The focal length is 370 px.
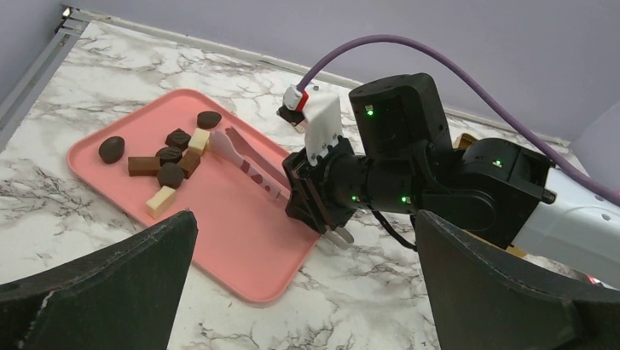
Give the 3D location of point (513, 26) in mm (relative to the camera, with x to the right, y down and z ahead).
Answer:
(400, -291, 702)

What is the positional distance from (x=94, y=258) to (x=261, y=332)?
33.3 cm

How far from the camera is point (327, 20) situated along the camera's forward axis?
682 mm

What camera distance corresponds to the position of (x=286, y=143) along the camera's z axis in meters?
0.59

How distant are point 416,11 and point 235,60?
1.138ft

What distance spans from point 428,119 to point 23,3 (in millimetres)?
586

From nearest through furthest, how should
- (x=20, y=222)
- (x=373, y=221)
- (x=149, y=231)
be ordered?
(x=149, y=231) < (x=20, y=222) < (x=373, y=221)

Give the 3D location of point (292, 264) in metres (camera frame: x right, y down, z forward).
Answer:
(-0.022, 0.110, 0.457)

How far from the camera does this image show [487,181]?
27.0 cm

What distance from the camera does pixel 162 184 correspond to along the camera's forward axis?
45.3 centimetres

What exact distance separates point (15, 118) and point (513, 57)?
34.07 inches

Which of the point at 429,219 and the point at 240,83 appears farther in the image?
the point at 240,83

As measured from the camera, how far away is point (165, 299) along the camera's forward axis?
4.74 inches

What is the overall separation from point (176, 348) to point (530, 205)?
1.112 feet

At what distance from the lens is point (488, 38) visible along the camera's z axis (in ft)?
2.37

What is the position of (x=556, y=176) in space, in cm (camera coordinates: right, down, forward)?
(19.1, 0.1, 27.7)

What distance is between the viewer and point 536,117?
0.89 m

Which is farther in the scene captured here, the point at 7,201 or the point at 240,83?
the point at 240,83

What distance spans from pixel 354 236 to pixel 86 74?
0.45 meters

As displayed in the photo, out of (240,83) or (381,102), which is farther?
(240,83)

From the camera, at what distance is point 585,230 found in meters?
0.25

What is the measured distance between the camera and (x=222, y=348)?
374 mm

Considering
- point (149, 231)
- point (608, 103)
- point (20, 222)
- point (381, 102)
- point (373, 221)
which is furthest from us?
point (608, 103)
